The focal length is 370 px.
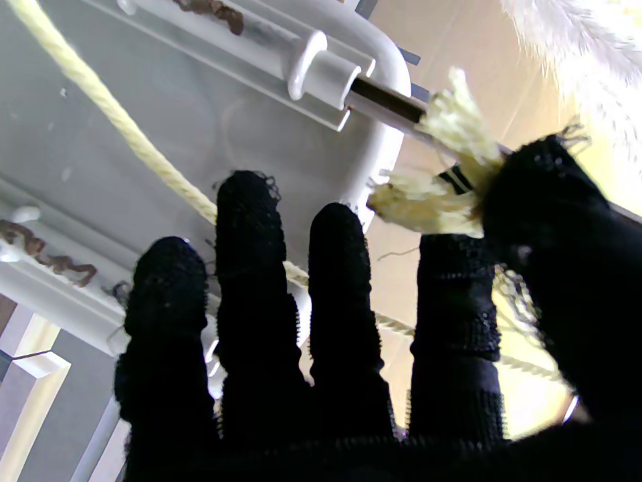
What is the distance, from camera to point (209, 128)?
0.151 metres

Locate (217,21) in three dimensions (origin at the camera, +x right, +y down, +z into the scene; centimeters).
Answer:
(-3.7, -7.7, 12.9)

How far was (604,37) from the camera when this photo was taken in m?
0.371

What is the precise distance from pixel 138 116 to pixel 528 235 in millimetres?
152

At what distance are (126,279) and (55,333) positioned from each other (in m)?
0.349

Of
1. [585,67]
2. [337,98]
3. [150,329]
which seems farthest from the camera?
[585,67]

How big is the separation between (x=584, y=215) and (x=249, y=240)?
2.72 inches

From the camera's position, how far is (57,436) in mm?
391

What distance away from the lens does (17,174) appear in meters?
0.152

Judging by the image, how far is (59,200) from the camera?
0.151 m

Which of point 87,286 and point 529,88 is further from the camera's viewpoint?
point 529,88

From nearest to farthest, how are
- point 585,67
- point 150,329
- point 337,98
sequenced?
point 150,329
point 337,98
point 585,67

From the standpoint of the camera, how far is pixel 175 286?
8.8cm

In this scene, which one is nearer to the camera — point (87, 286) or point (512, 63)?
point (87, 286)

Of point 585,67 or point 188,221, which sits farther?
point 585,67

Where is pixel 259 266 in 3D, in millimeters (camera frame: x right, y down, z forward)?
(-15, 6, 87)

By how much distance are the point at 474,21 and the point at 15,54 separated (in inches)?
15.60

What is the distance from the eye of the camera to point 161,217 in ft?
0.492

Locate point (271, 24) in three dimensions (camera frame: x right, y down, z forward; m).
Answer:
(-0.017, -0.075, 0.128)

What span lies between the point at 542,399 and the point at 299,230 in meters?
0.341

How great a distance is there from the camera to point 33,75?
0.506 ft

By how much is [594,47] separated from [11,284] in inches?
20.20

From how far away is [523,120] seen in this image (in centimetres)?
37.6
